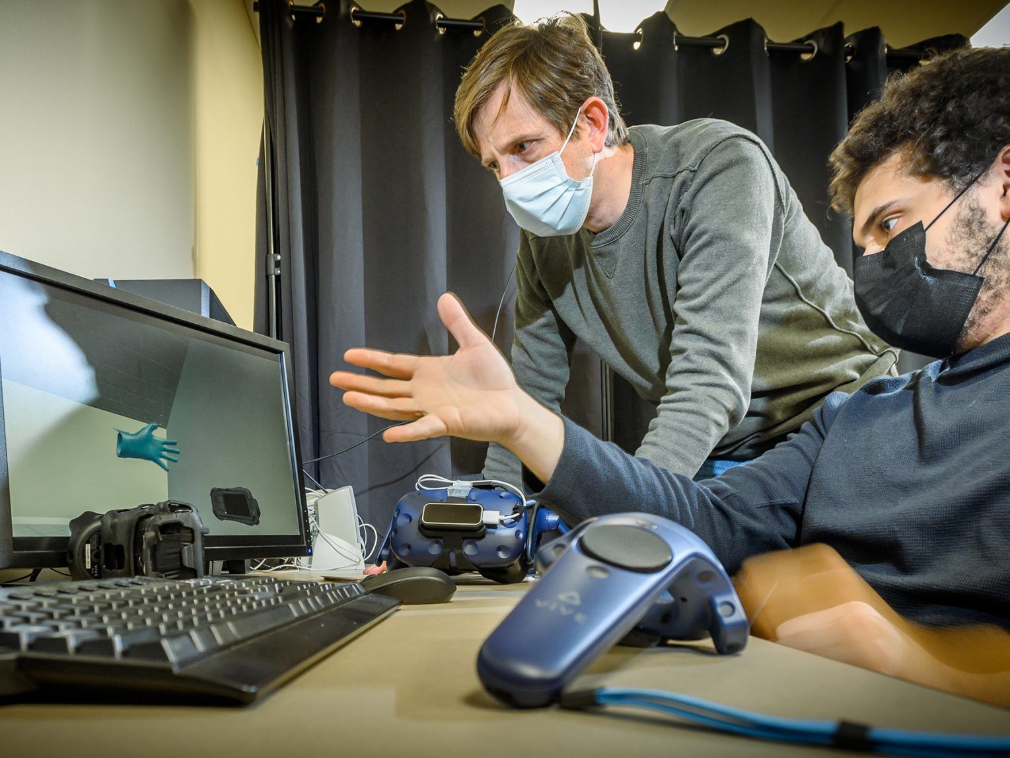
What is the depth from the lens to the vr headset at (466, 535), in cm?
112.3
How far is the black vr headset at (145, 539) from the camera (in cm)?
75.3
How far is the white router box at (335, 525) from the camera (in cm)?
154.0
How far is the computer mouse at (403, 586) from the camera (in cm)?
75.0
